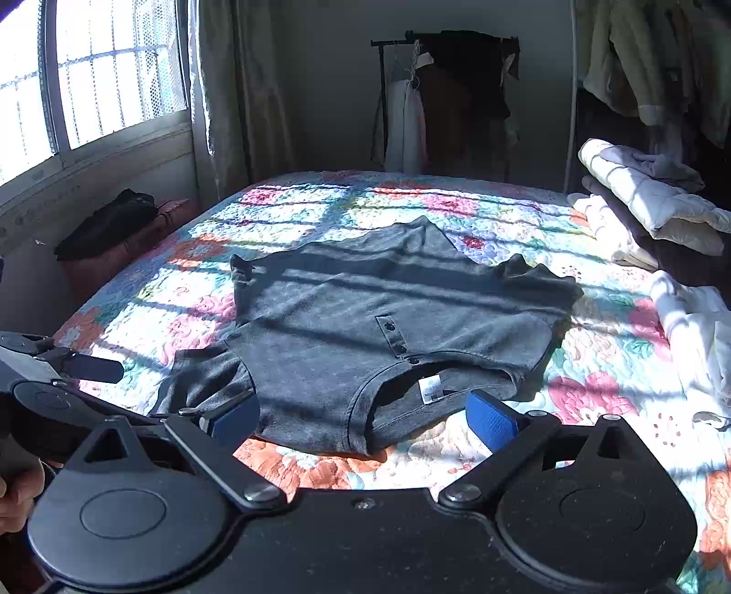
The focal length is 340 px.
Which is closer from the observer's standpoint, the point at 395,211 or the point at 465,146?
the point at 395,211

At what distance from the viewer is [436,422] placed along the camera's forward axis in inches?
14.24

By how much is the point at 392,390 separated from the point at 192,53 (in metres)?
1.383

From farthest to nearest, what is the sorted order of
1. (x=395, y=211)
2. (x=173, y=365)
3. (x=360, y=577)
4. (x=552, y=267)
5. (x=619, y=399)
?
(x=395, y=211) > (x=552, y=267) > (x=173, y=365) > (x=619, y=399) > (x=360, y=577)

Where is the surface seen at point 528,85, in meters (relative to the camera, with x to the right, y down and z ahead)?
(0.647, -0.906, 0.980)

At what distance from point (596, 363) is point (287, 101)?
1505 millimetres

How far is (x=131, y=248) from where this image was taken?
74.9 centimetres

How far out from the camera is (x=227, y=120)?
1.026 metres

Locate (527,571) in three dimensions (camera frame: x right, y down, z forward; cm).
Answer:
(2.5, 3.8, 3.6)

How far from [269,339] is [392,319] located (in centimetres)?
17.4

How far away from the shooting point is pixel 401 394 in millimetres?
389

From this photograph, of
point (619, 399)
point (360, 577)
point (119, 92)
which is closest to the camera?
point (360, 577)

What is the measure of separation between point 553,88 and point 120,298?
1.592 meters

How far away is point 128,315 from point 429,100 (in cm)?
121.4

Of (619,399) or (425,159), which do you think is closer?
(619,399)

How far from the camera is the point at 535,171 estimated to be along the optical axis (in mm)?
1194

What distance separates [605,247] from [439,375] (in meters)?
0.563

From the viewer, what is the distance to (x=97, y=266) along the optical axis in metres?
0.657

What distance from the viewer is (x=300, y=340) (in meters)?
0.463

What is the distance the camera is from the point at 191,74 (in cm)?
98.9

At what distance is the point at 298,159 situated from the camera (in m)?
1.439

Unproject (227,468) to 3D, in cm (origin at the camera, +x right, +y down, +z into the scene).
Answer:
(-2.9, 3.2, 6.3)

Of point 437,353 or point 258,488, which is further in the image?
point 437,353
